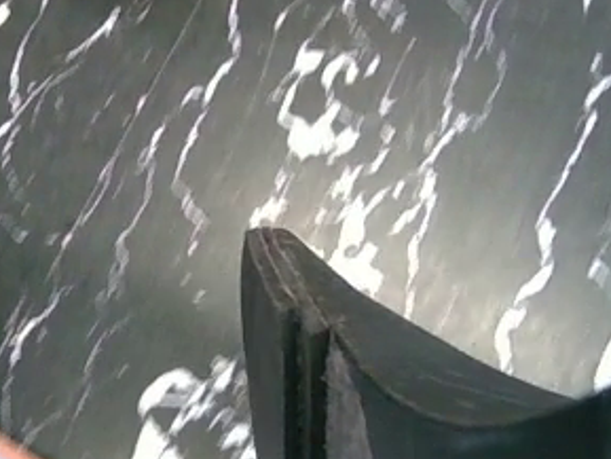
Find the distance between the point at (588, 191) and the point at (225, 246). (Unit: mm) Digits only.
132
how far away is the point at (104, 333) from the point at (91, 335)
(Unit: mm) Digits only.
5
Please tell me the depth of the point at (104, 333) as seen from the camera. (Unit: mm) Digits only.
304
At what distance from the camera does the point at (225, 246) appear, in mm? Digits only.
310
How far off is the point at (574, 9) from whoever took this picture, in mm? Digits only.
326
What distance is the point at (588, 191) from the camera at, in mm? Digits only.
318
